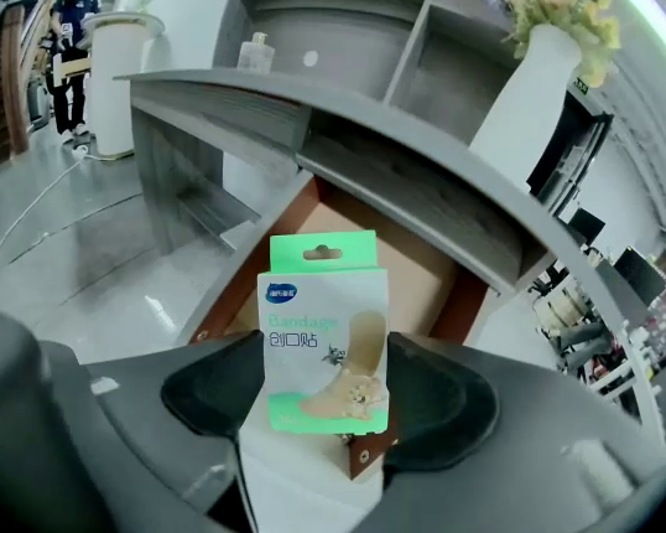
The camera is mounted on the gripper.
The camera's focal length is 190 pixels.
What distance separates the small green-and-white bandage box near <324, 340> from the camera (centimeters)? 9.5 cm
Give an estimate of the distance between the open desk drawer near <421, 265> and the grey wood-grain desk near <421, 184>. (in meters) 0.093 m
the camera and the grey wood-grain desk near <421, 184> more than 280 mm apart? No
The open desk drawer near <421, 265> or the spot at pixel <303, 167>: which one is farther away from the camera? The open desk drawer near <421, 265>
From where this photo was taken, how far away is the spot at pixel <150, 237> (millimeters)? 587 mm
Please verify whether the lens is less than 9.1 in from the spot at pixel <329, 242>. Yes
